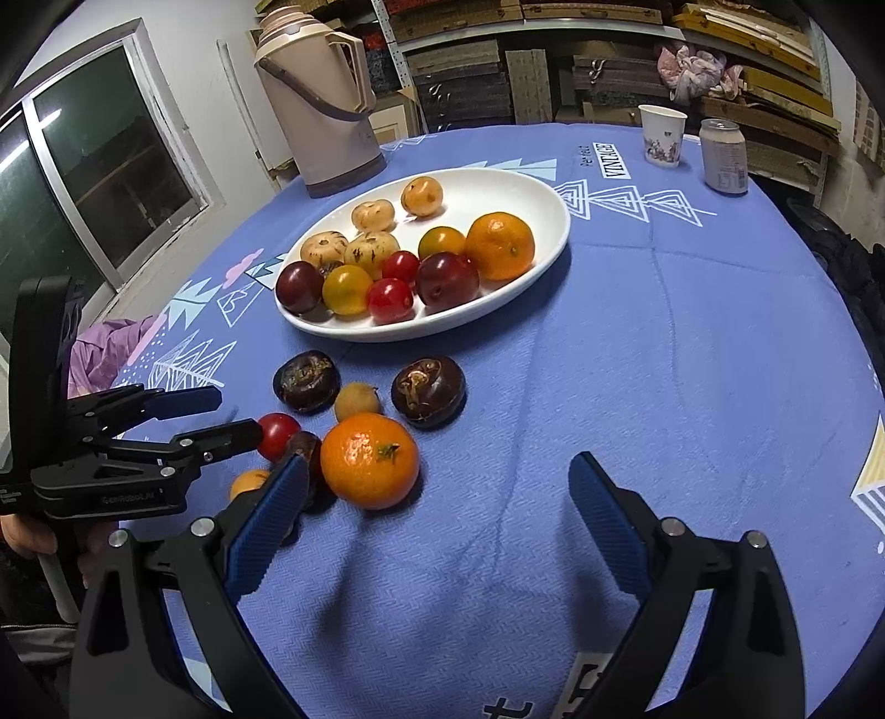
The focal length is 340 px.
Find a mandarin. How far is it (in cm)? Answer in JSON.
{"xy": [369, 460], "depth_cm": 13.8}
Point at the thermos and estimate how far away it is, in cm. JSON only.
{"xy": [321, 110], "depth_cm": 39.2}
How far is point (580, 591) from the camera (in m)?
0.110
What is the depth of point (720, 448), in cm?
12.6
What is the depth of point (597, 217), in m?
0.278
